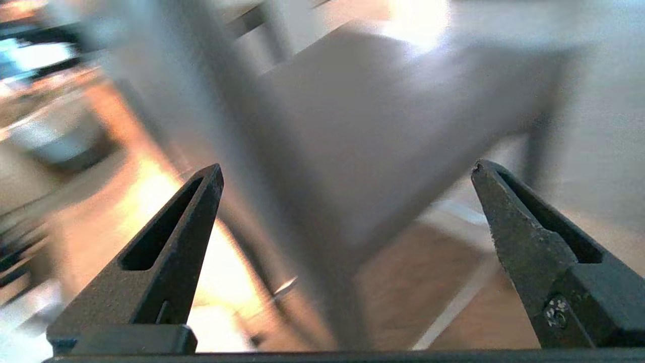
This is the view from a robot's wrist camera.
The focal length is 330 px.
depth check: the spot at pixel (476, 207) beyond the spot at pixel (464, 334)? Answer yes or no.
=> yes
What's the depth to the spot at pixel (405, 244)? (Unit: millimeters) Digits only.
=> 873
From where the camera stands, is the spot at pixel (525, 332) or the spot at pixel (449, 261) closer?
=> spot at pixel (525, 332)
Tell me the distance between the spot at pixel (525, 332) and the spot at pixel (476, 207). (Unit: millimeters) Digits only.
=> 341
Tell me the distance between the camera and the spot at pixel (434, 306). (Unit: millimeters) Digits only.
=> 736
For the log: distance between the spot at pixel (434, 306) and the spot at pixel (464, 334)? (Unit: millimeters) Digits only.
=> 83
